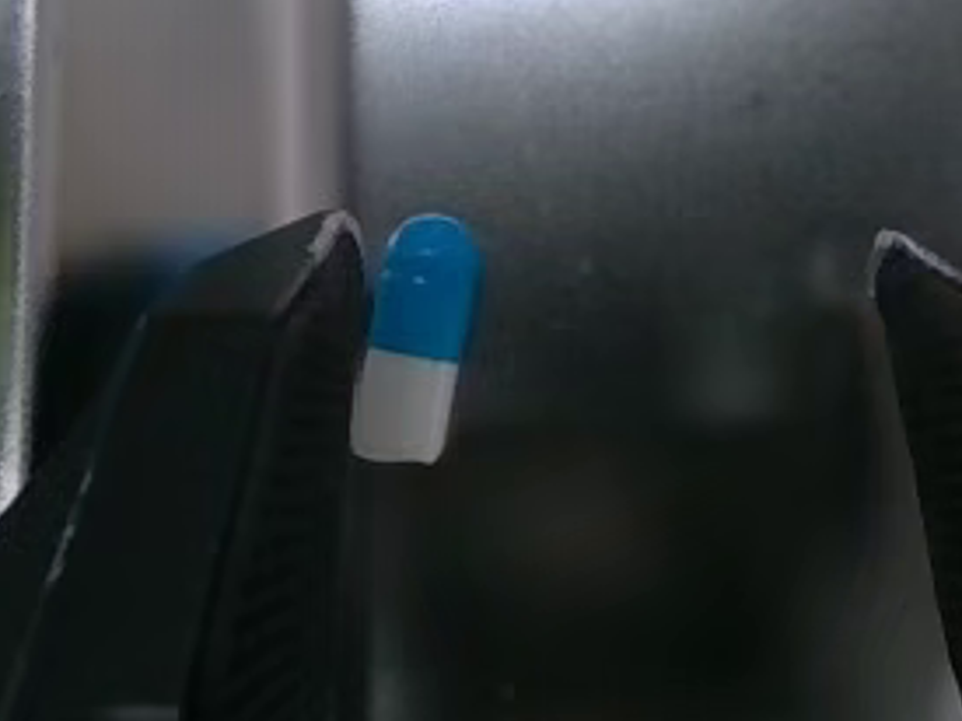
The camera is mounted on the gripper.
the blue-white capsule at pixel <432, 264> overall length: 0.020m
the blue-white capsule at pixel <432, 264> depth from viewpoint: 0.109m
